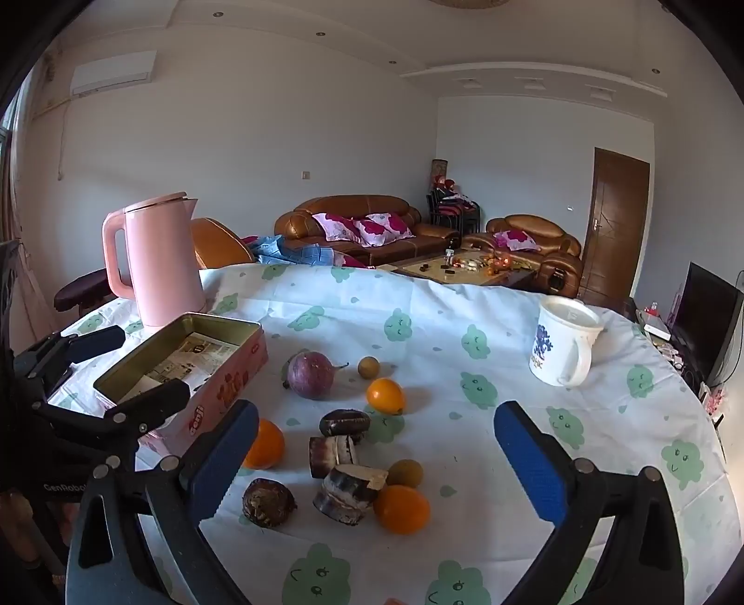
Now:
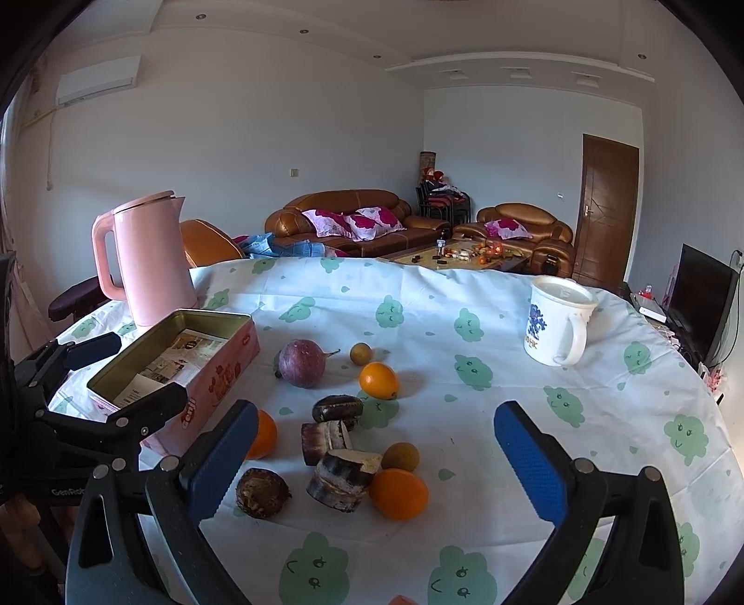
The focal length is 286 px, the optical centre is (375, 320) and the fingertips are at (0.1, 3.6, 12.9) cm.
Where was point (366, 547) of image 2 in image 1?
[368, 559]
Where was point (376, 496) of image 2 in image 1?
[380, 511]
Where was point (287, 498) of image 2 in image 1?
[292, 509]
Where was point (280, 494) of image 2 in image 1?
[287, 505]
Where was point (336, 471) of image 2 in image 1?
[343, 487]
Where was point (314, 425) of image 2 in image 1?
[321, 439]
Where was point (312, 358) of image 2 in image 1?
[321, 371]
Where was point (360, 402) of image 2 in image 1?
[368, 418]
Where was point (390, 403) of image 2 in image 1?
[396, 418]
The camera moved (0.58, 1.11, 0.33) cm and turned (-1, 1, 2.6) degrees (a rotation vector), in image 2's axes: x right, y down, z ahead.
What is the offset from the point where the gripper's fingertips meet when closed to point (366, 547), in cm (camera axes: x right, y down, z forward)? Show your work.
Match in image 1: (368, 559)
Lens distortion: too large to triangulate
Estimated depth: about 14.3 cm
Right of the camera: about -0.6 cm
Down from the camera: about 14.8 cm
From the fingertips = (right, down, depth) - fingertips = (-0.6, 14.8, 14.3) - (0.1, 3.6, 12.9) = (-0.7, 11.2, 1.4) cm
Is that point where the fingertips would close? no
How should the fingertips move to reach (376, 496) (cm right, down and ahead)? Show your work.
Match in image 1: (380, 511)
Lens distortion: too large to triangulate
Estimated depth: about 16.1 cm
Right of the camera: about 0.1 cm
Down from the camera: about 11.5 cm
From the fingertips = (right, down, depth) - fingertips = (0.1, 11.5, 16.1) - (0.1, 3.6, 12.9) = (0.0, 7.9, 3.2) cm
Is that point where the fingertips would close? no
